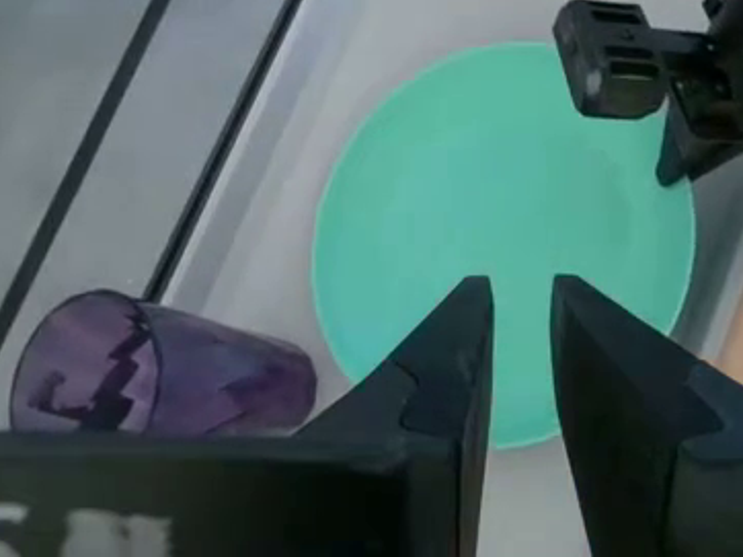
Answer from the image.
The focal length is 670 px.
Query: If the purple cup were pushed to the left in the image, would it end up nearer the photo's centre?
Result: no
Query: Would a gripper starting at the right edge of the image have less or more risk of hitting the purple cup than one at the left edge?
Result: less
